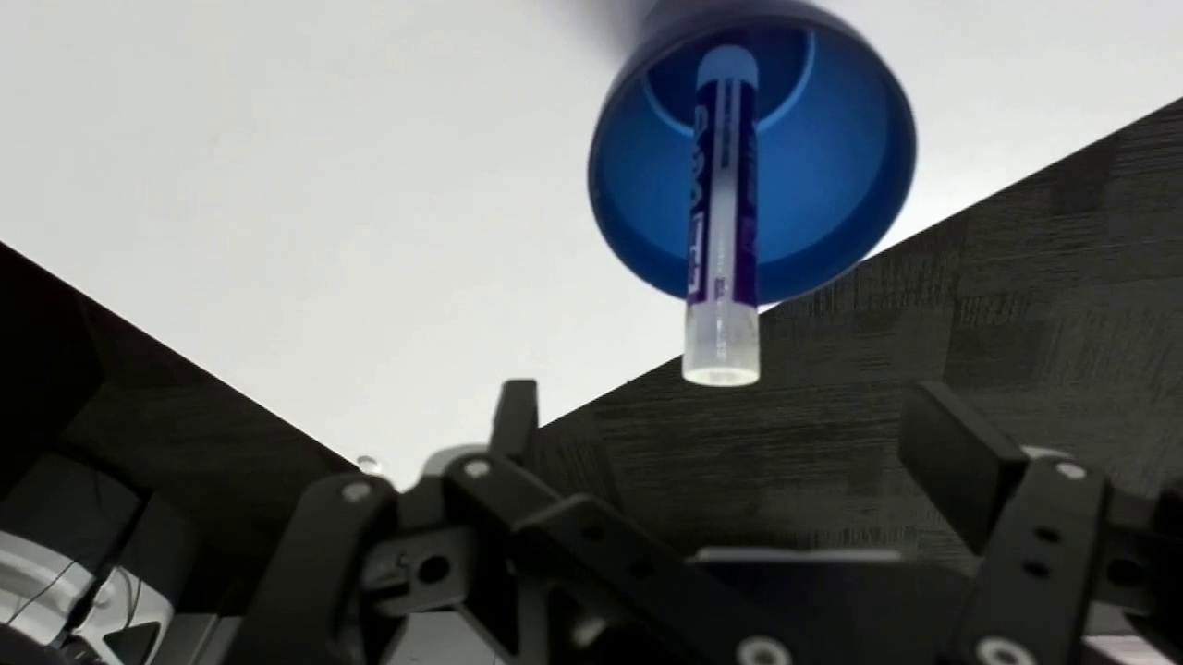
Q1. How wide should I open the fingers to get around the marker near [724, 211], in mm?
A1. ~17 mm.

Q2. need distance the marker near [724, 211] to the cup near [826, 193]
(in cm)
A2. ~3.4 cm.

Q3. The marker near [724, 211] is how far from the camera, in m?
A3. ~0.173 m.

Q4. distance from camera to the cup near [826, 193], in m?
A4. ~0.186 m.

